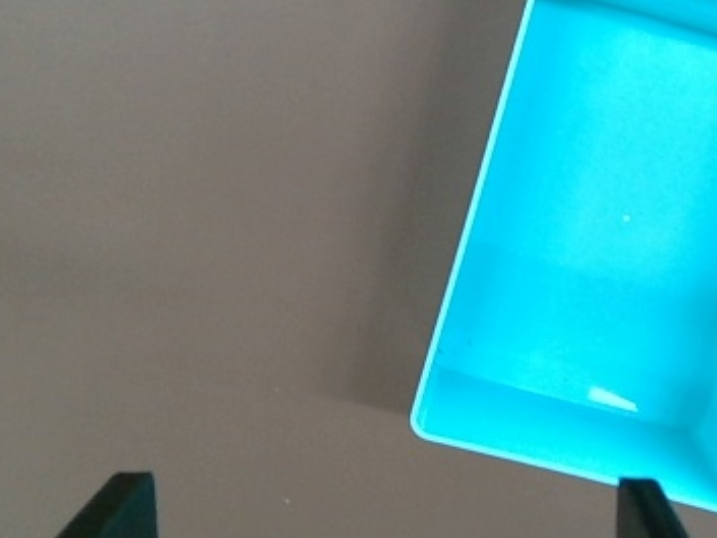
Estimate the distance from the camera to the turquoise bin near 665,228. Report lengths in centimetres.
around 56.5 centimeters
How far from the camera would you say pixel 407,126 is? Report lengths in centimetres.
around 57.1 centimeters
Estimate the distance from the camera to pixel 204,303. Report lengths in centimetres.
around 62.6 centimeters
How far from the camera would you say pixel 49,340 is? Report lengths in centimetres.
around 64.9 centimeters
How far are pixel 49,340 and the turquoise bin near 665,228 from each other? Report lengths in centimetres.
around 48.3 centimeters
